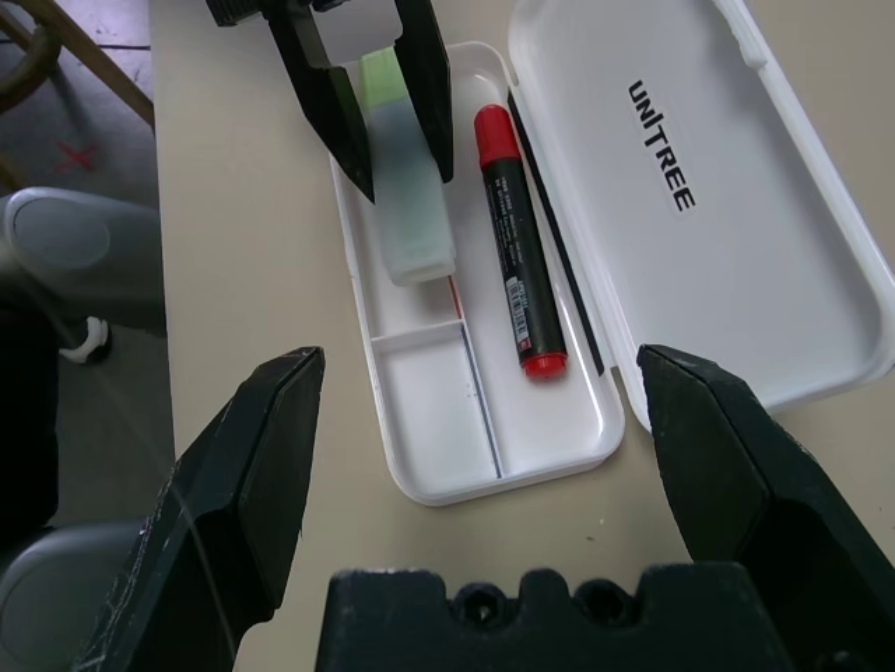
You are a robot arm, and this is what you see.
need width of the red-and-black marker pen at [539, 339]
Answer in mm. 17mm
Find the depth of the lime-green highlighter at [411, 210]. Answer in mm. 202mm
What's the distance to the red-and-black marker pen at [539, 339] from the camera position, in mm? 206mm
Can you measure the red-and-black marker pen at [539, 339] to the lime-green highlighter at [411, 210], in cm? 6.7cm
